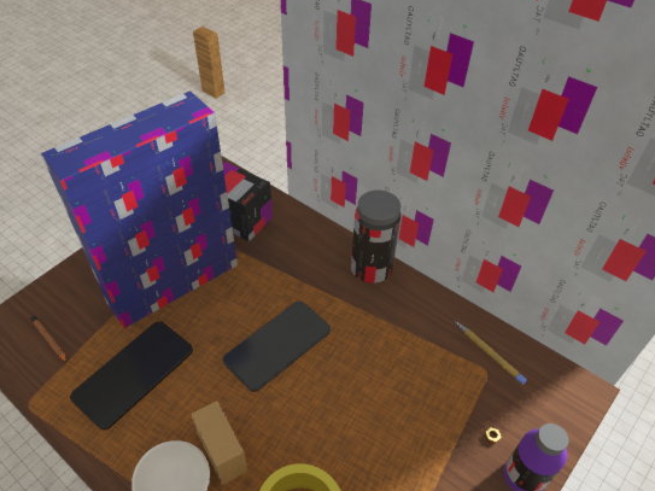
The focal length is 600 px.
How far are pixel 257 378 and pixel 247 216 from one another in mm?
264

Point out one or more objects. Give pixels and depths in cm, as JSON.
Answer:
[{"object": "phone", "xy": [276, 345], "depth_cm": 81.8}, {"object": "pen", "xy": [493, 355], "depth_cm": 82.1}, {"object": "box", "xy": [220, 442], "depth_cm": 66.9}, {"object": "jar", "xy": [375, 235], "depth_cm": 82.6}]

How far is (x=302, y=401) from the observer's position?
77.2cm

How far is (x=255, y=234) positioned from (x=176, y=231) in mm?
198

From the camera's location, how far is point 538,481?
2.191 ft

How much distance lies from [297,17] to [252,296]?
1.684 ft

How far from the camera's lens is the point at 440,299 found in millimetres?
892

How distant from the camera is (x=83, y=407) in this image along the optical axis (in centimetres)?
74.7

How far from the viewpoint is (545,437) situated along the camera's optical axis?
0.64 meters

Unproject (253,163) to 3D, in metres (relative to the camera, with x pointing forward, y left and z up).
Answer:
(2.421, 0.302, 0.332)

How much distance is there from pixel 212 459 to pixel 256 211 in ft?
1.34

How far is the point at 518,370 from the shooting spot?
815 mm

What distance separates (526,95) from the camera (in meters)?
0.87

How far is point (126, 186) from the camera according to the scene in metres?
0.69

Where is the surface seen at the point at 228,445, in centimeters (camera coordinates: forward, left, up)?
(66.7, 11.3, -22.9)
